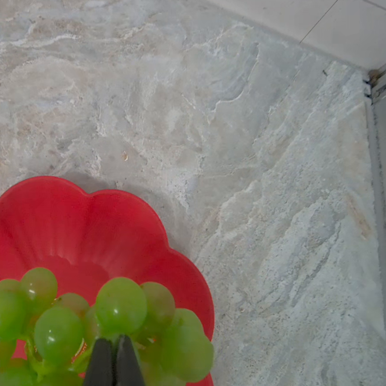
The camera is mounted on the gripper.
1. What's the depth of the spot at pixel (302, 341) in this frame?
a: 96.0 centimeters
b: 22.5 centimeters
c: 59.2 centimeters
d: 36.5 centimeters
d: 36.5 centimeters
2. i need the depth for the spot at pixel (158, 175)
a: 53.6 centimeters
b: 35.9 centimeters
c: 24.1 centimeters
b: 35.9 centimeters
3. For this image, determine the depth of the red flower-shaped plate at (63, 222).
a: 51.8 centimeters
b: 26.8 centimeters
b: 26.8 centimeters
